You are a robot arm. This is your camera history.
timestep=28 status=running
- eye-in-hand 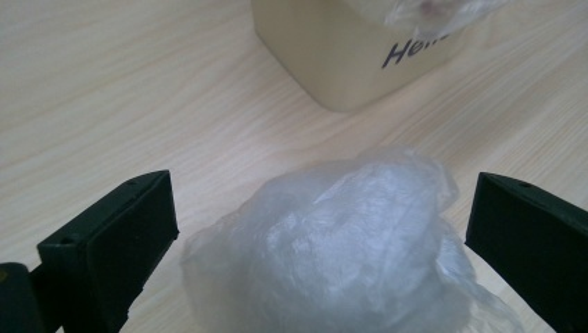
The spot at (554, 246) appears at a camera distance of 6.5 cm.
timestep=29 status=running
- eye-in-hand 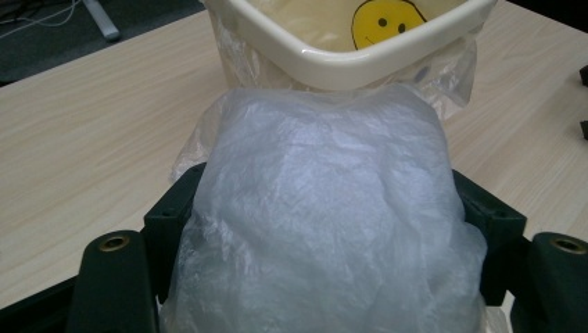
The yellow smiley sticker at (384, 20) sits 27.0 cm from the camera.
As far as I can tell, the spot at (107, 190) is 26.3 cm from the camera.
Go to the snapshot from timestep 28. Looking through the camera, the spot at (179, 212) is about 19.5 cm away.
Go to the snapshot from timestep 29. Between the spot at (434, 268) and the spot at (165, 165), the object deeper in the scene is the spot at (165, 165).
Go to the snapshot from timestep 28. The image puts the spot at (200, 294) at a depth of 17.3 cm.
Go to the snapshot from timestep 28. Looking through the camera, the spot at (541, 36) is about 29.1 cm away.
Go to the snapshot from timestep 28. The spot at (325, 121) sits 23.4 cm from the camera.
